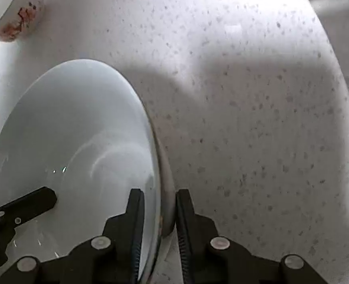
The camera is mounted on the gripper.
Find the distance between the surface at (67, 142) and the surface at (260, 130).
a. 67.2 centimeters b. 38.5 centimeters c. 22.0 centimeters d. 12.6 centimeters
d. 12.6 centimeters
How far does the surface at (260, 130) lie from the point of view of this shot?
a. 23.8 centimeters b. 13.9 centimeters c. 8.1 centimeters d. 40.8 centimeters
b. 13.9 centimeters
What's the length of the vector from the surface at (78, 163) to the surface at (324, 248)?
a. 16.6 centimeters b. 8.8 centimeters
a. 16.6 centimeters
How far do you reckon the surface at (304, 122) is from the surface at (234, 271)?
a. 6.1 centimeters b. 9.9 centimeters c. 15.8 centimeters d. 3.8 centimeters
b. 9.9 centimeters
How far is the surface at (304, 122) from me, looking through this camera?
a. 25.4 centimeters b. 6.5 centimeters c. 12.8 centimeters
c. 12.8 centimeters
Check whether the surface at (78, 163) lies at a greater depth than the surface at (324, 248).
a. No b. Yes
b. Yes
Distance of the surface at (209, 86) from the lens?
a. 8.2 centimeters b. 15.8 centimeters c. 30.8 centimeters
b. 15.8 centimeters
